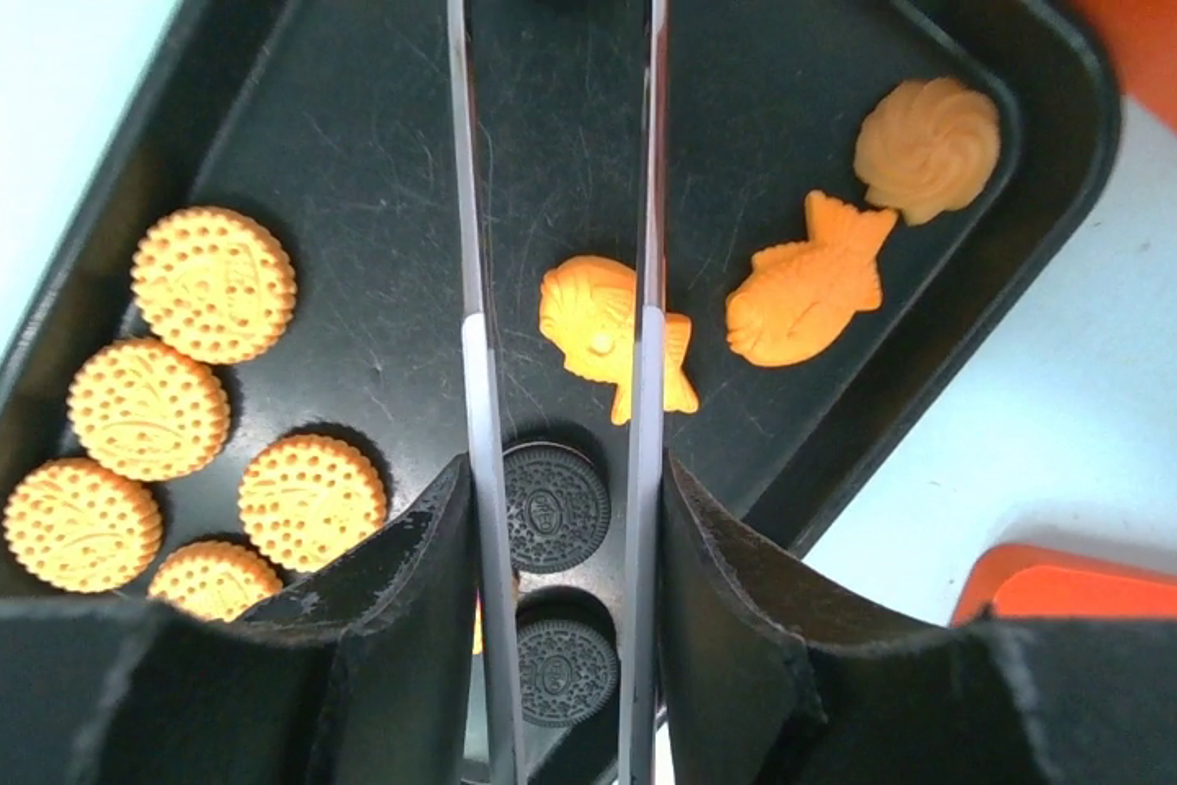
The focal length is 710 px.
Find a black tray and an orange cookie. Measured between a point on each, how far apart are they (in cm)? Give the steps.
Black tray: at (288, 113), depth ≈ 21.4 cm
Orange cookie: at (211, 265), depth ≈ 21.5 cm
Offset across the image ≈ 5.2 cm
Depth offset = 21.5 − 21.4 = 0.1 cm
Straight-line distance = √(offset across the image² + depth offset²) = √(5.2² + 0.1²) = 5.2 cm
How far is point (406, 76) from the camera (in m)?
0.212
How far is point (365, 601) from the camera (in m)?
0.077
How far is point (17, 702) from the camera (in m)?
0.031
